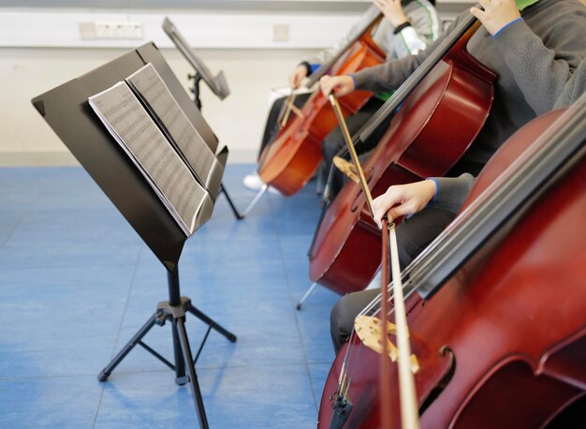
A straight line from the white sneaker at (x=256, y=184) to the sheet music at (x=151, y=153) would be 1.62 m long.
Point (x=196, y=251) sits 2.67 m from the camera.
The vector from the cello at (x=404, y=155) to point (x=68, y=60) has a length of 1.80 m.
